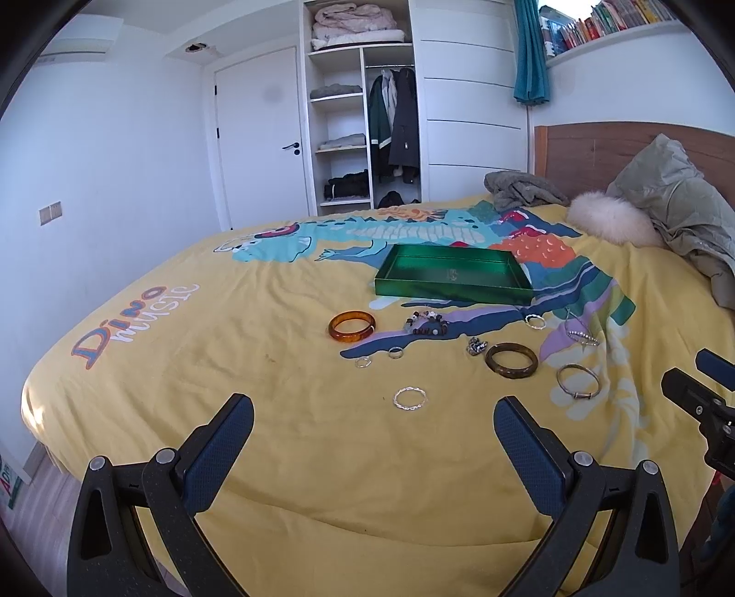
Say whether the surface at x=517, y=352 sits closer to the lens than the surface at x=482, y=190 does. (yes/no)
yes
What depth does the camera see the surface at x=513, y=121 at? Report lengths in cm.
135
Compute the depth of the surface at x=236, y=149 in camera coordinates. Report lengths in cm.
205
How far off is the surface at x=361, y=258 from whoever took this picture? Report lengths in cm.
71
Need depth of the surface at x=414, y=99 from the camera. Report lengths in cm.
141
